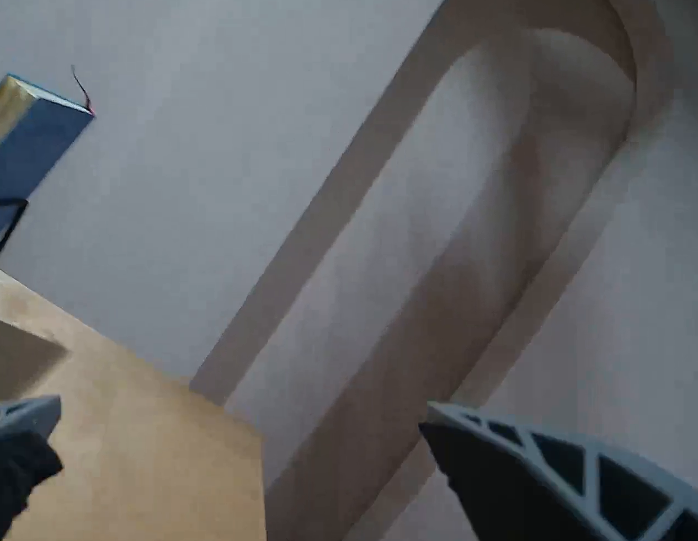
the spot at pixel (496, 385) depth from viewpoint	170.4 cm.
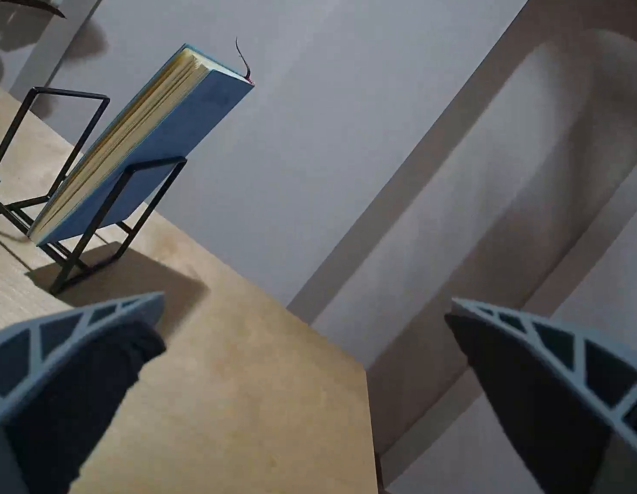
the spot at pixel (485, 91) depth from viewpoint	149.2 cm.
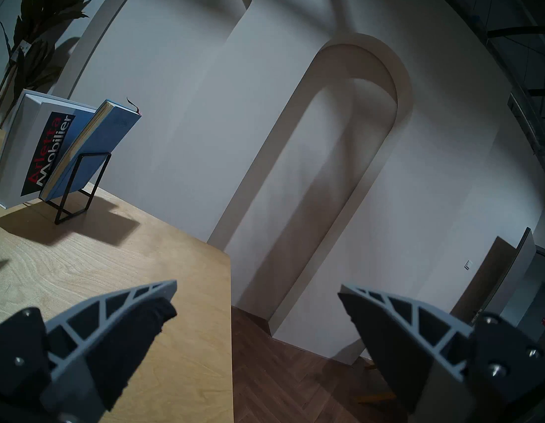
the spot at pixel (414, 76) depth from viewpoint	155.7 cm.
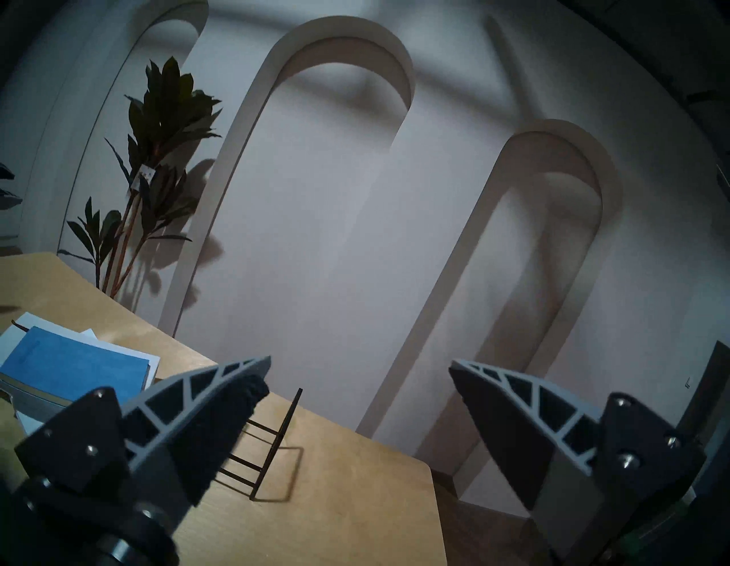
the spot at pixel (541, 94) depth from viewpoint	121.7 cm.
